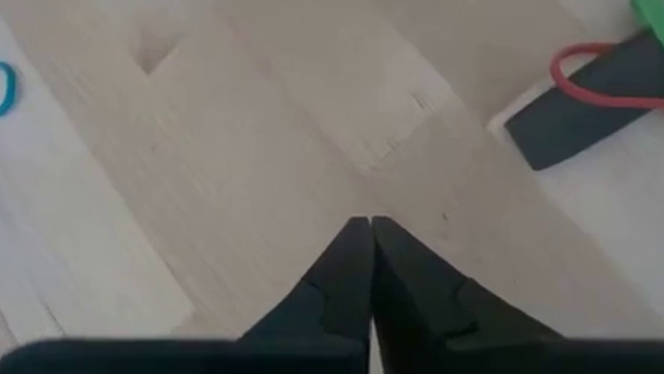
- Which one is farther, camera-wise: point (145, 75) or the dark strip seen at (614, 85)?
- point (145, 75)
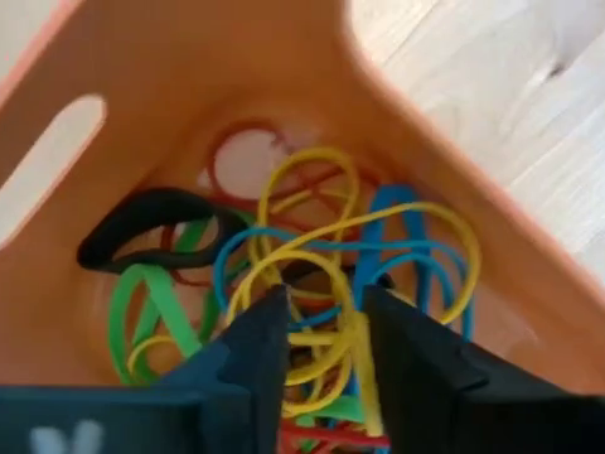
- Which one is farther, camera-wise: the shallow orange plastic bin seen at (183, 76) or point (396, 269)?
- point (396, 269)
